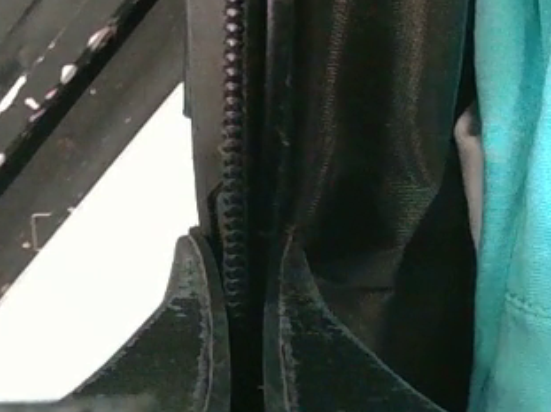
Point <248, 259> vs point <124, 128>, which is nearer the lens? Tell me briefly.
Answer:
Going with point <248, 259>.
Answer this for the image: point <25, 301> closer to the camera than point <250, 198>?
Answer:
no
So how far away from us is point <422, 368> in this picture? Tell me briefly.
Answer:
18.7 cm, roughly.
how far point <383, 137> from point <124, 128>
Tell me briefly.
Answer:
About 8.9 cm.
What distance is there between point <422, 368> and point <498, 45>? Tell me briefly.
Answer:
Around 7.8 cm.
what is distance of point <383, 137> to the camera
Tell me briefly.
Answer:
Around 15.7 cm.
